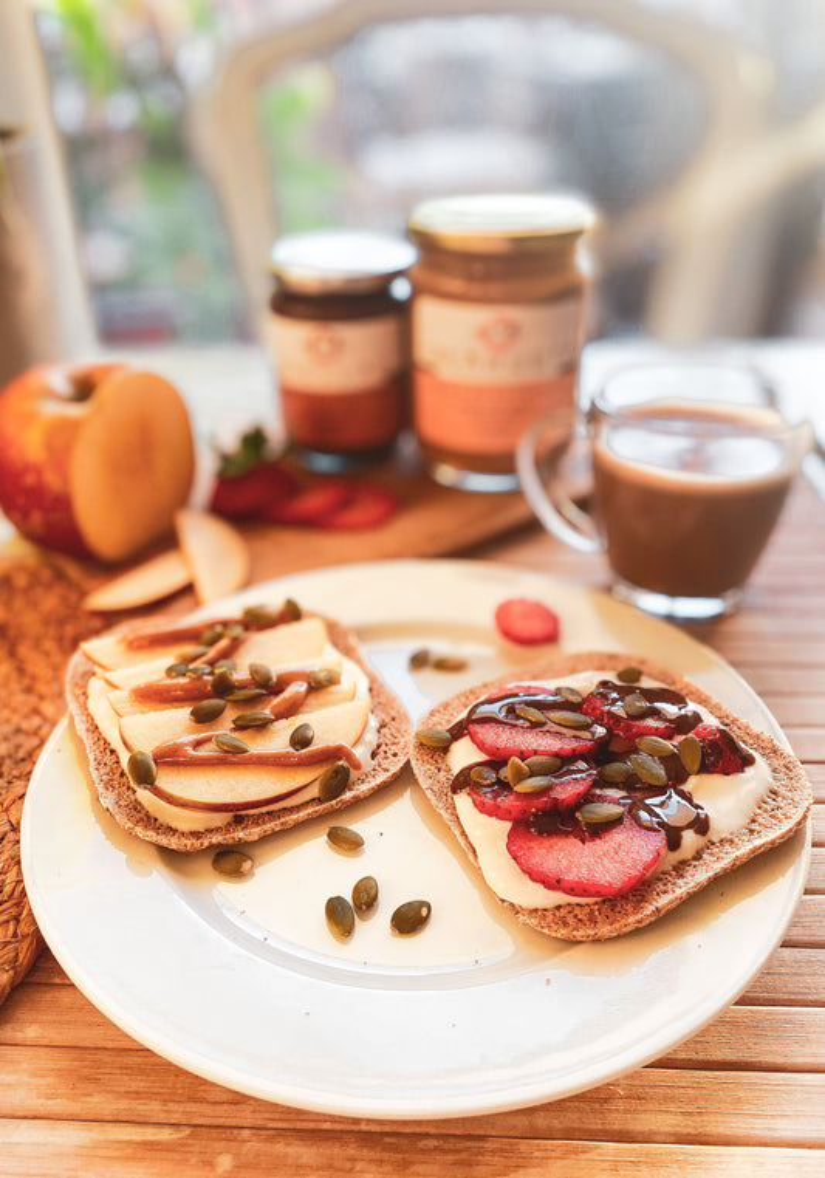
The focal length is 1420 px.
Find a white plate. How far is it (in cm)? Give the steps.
Pixel: (393, 988)
Edges: (47, 932), (802, 870)
Size in the image = sqrt((802 - 47)^2 + (932 - 870)^2) = 758 px
Actual size: about 21.2 cm
Depth = focal length * actual size / size in the image = 1420 * 21.2 / 758 = 39.7 cm
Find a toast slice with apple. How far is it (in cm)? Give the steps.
Pixel: (231, 723)
Edges: (76, 726), (407, 720)
Size in the image = sqrt((407 - 76)^2 + (726 - 720)^2) = 331 px
Actual size: about 10.6 cm
Depth = focal length * actual size / size in the image = 1420 * 10.6 / 331 = 45.5 cm
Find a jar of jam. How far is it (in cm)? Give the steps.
Pixel: (492, 327)
Edges: (468, 488), (514, 194)
Size in the image = sqrt((514 - 468)^2 + (488 - 194)^2) = 298 px
Actual size: about 12.6 cm
Depth = focal length * actual size / size in the image = 1420 * 12.6 / 298 = 60.0 cm
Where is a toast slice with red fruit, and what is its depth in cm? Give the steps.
Pixel: (613, 816)
Edges: (412, 767), (808, 813)
Size in the image = sqrt((808 - 412)^2 + (813 - 767)^2) = 399 px
Actual size: about 11.7 cm
Depth = focal length * actual size / size in the image = 1420 * 11.7 / 399 = 41.6 cm
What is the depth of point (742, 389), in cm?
58.1
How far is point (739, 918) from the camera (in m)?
0.397
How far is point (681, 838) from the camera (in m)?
0.406
